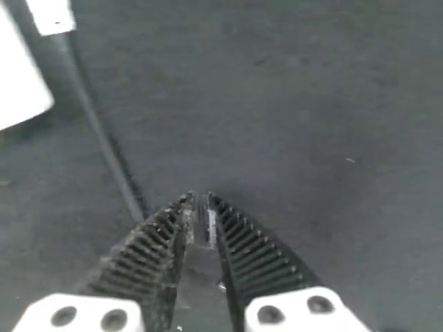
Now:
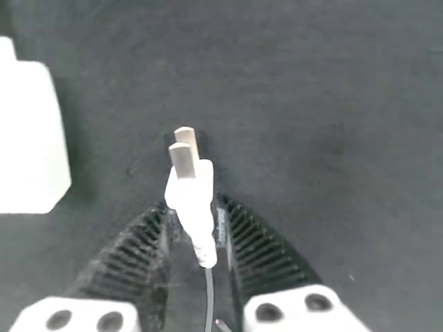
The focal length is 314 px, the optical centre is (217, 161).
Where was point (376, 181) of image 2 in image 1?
[327, 50]
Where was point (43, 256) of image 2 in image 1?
[46, 226]
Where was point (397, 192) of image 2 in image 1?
[352, 55]
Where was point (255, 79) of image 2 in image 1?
out of view
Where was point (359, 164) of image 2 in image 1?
[305, 38]
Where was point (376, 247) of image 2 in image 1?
[355, 119]
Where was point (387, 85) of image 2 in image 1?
out of view
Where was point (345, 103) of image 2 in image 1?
out of view
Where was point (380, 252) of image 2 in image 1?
[360, 123]
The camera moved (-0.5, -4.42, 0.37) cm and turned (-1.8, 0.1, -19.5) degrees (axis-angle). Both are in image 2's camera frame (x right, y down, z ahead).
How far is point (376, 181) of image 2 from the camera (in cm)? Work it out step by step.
In image 1: (327, 50)
Lens distortion: small
Without the rotation = (327, 50) rotated by (1.8, -0.1, 19.5) degrees = (360, 83)
Shift in y = 83 - 181 = -98 px
Pixels from centre = 83 - 161 = -78 px
Depth = (focal length * move down - pixels from centre * move ahead) / shift = (314 * (-4.42) - (-78) * 0.37) / (-98) = (-1387.88 - (-28.86)) / (-98) = -1359.02 / (-98) = 13.9 cm
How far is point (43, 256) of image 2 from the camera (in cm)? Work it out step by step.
In image 1: (46, 226)
Lens distortion: small
Without the rotation = (46, 226) rotated by (1.8, -0.1, 19.5) degrees = (36, 155)
Shift in y = 155 - 256 = -101 px
Pixels from centre = 155 - 161 = -6 px
Depth = (focal length * move down - pixels from centre * move ahead) / shift = (314 * (-4.42) - (-6) * 0.37) / (-101) = (-1387.88 - (-2.22)) / (-101) = -1385.66 / (-101) = 13.7 cm
